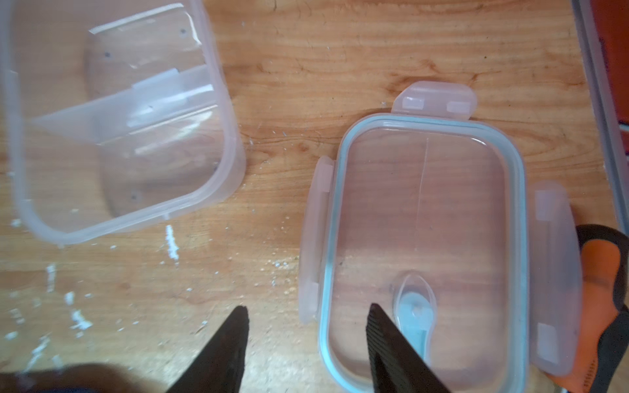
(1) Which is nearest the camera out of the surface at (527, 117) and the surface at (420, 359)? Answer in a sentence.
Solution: The surface at (420, 359) is the nearer one.
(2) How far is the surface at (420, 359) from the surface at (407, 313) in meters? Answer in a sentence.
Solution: It's about 0.120 meters.
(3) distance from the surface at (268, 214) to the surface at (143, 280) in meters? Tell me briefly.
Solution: Around 0.114 meters, point to point.
